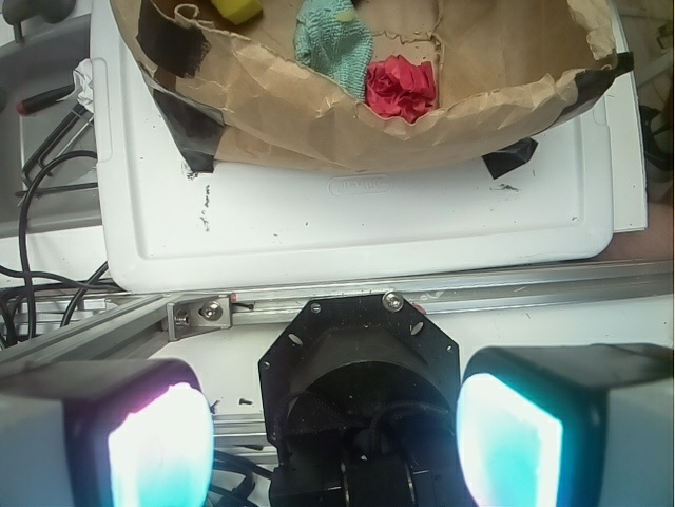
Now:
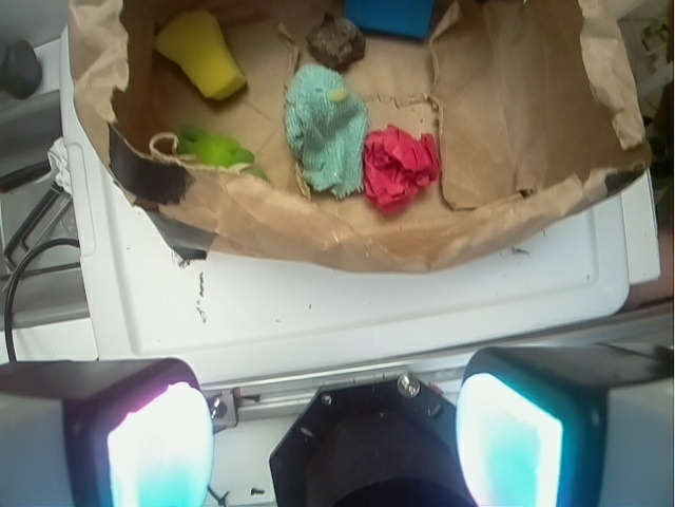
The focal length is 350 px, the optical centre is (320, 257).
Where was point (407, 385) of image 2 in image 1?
[392, 299]
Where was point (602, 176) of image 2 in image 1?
[573, 75]
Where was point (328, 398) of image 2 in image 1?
[317, 307]
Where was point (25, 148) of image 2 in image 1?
[52, 70]
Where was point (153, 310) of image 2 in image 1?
[161, 217]
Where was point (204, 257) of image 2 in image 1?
[211, 170]
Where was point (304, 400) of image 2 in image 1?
[295, 310]
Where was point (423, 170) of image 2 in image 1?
[419, 93]
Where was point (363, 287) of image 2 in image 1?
[357, 209]
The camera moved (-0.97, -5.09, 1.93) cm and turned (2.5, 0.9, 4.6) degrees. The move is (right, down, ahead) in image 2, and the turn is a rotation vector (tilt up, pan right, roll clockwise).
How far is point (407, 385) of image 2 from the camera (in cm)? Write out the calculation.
Match in image 1: (392, 299)
Lens distortion: small
Without the rotation = (392, 299) rotated by (-2.5, -0.9, -4.6) degrees = (390, 309)
Disparity in y = 309 − 385 = -76 px
Pixels from centre = 309 − 257 = 52 px
Depth = (focal length × move down − pixels from centre × move ahead) ÷ disparity = (350 × (-5.09) − 52 × 1.93) ÷ (-76) = (-1781.5 − 100.36) ÷ (-76) = -1881.86 ÷ (-76) = 24.8 cm
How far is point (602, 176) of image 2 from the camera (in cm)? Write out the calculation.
Match in image 1: (573, 75)
Lens distortion: too large to triangulate
Depth ≈ 12.8 cm
